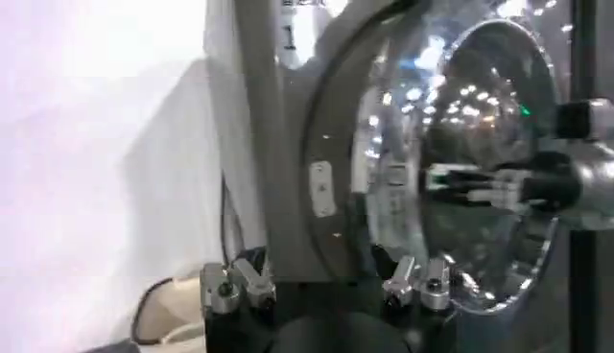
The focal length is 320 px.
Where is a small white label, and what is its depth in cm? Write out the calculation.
Location: (320, 169)
Edges: (319, 162), (324, 216)
Apparent span = √((324 - 319)² + (216 - 162)²) = 54 px
Physical span ≈ 8.2 cm
Depth = focal length · physical span / apparent span = 320 · 8.2 / 54 = 48.6 cm
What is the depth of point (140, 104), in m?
1.158
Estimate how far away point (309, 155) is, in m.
0.467
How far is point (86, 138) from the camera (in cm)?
111.0
